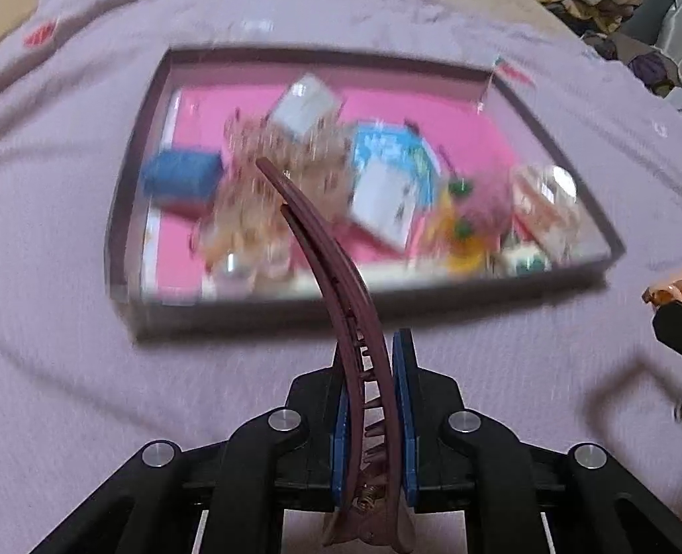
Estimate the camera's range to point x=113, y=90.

The depth at point x=113, y=90 is 26.2 cm.

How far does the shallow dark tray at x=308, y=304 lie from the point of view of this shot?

The depth at the shallow dark tray at x=308, y=304 is 17.7 cm.

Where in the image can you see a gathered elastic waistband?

I can't tell, because I don't see any gathered elastic waistband.

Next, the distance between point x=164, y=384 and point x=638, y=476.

A straight line from point x=164, y=384 to point x=638, y=476 would be 26.6 cm long.

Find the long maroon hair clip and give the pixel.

x=343, y=300

